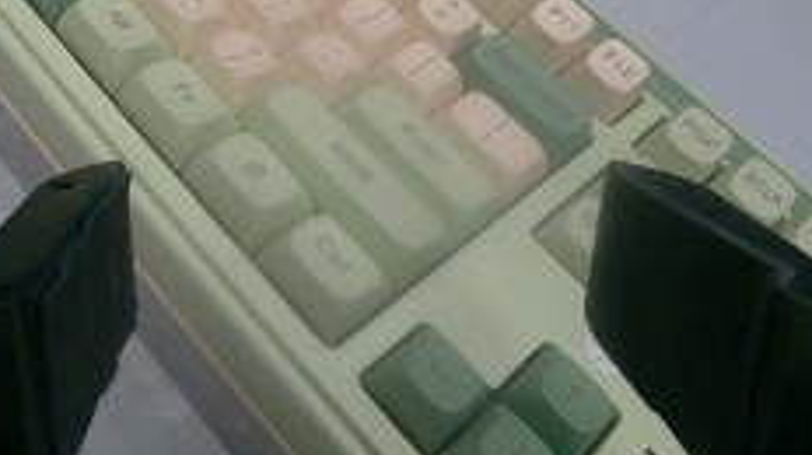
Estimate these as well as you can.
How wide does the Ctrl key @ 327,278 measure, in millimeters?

21

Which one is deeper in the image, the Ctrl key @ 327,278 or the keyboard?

keyboard

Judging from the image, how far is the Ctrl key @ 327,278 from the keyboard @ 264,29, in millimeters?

67

